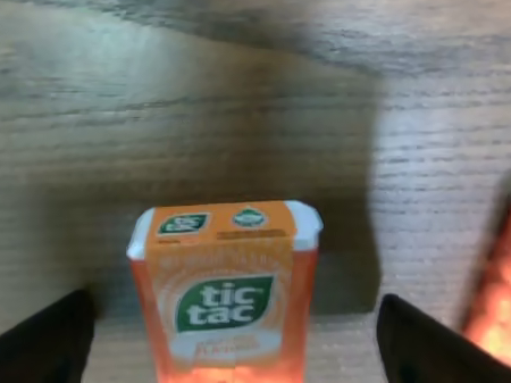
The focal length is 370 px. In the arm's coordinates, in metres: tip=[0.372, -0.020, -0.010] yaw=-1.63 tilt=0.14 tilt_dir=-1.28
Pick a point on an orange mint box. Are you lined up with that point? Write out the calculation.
Orange mint box: pixel (225, 298)
Spot straight below the gripper: (228, 315)
Error right in the image ≈ -0.002 m
Error up in the image ≈ 0.020 m
Image right, in the arm's axes = (cos(yaw), sin(yaw)) = (cos(-1.63), sin(-1.63)) = (-0.059, -0.998)
Image up, in the arm's axes = (-sin(yaw), cos(yaw)) = (0.998, -0.059)
Move = error right · image right + error up · image up = -0.002 · (-0.059, -0.998) + 0.020 · (0.998, -0.059) = (0.020, 0.001) m
Target = tip + move = (0.372, -0.020) + (0.020, 0.001) = (0.392, -0.019) m
Distance to move = √(0.020² + 0.001²) = 0.02002 m
Lined up (within 0.02 m)? 0.02002 ≥ 0.02, so no
